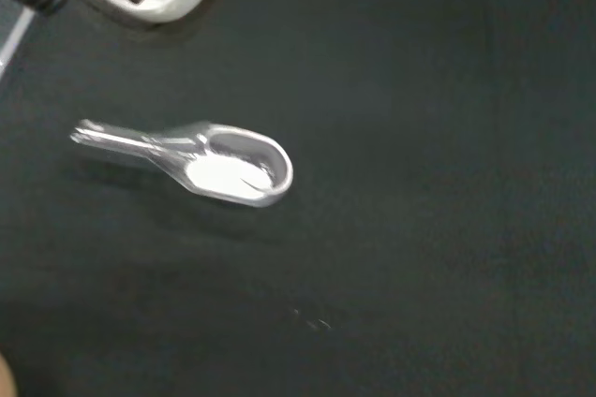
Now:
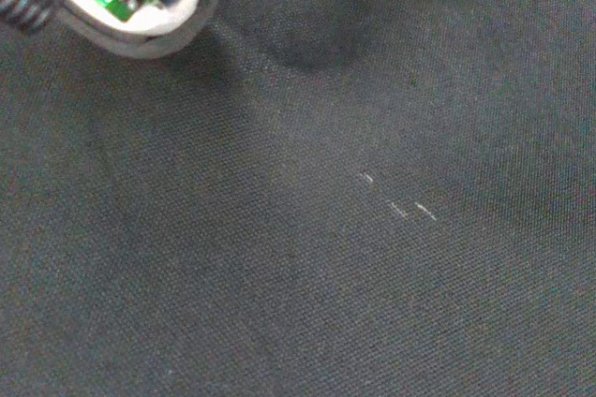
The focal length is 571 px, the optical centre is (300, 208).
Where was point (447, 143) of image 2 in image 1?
[336, 285]
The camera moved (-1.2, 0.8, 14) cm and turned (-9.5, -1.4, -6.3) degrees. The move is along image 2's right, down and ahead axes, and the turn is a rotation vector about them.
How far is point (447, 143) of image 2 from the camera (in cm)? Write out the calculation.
Same point in image 1: (336, 285)
Lens distortion: small
Without the rotation = (336, 285) rotated by (9.5, 1.4, 6.3) degrees = (346, 194)
Shift in x = 346 - 447 = -101 px
Pixels from centre = 346 - 300 = 46 px
Depth = (focal length * move right - pixels from centre * move ahead) / shift = (571 * (-1.2) - 46 * 14) / (-101) = (-685.2 - 644) / (-101) = -1329.2 / (-101) = 13.2 cm
